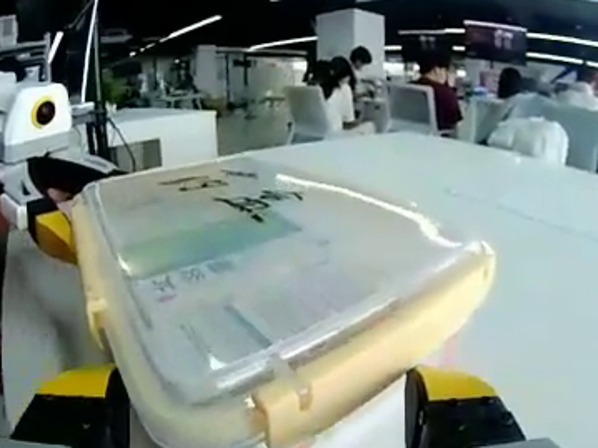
Could you check which is nearer to the camera, the spot at pixel x=438, y=92 or the spot at pixel x=165, y=338?
Answer:
The spot at pixel x=165, y=338.
Please tell me the depth of the spot at pixel x=500, y=240 as seen from the camera.
Answer:
1.2 ft.
Does the spot at pixel x=120, y=125 fall at a range of less than 11 ft from the camera? Yes or no?
Answer:
Yes.
Could you check if the spot at pixel x=478, y=10 is closer to the camera than 7.6 ft? Yes or no?
Answer:
No.
